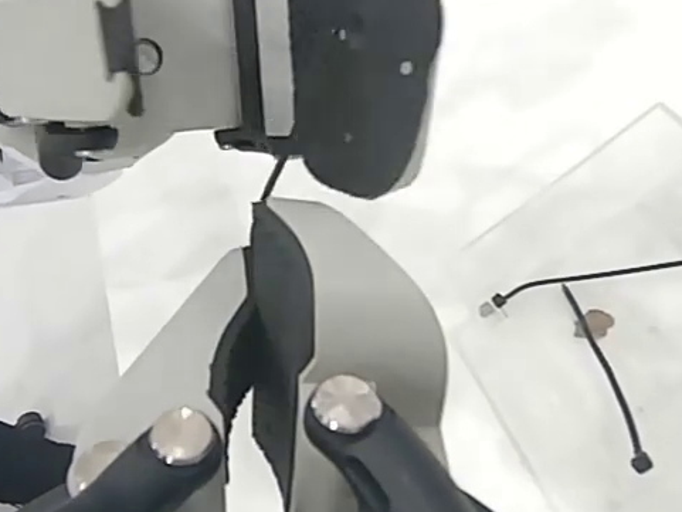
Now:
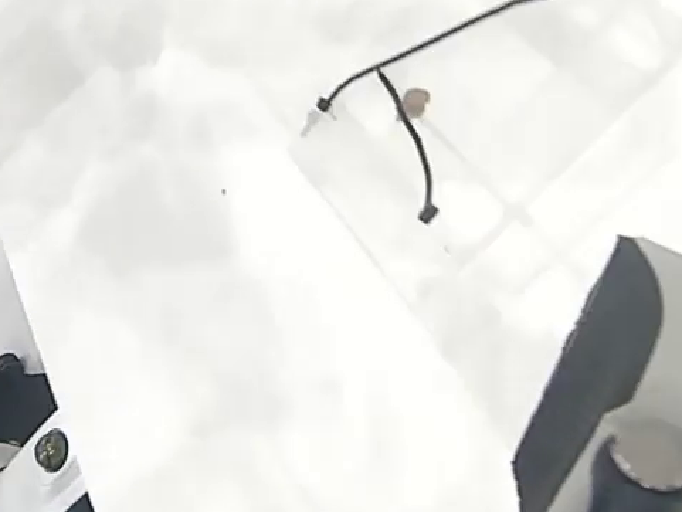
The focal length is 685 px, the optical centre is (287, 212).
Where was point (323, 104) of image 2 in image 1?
[499, 299]
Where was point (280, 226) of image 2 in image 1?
hidden
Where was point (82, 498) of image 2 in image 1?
out of view
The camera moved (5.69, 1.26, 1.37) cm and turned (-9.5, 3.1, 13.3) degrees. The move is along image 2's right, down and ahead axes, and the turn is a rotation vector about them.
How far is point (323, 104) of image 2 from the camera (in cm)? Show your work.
In image 1: (499, 299)
Lens distortion: small
Corrected for the turn = (499, 299) rotated by (9.5, -3.1, -13.3) degrees = (460, 140)
Shift in x = 460 - 323 = 137 px
Pixels from centre = 460 - 287 = 173 px
Depth = (focal length · move right - pixels from centre · move ahead) / shift = (685 · 5.69 - 173 · 1.37) / 137 = (3897.65 - 237.01) / 137 = 3660.64 / 137 = 26.7 cm
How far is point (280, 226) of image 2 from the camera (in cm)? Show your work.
In image 1: hidden, so can't triangulate
Depth by eye ≈ 27.9 cm
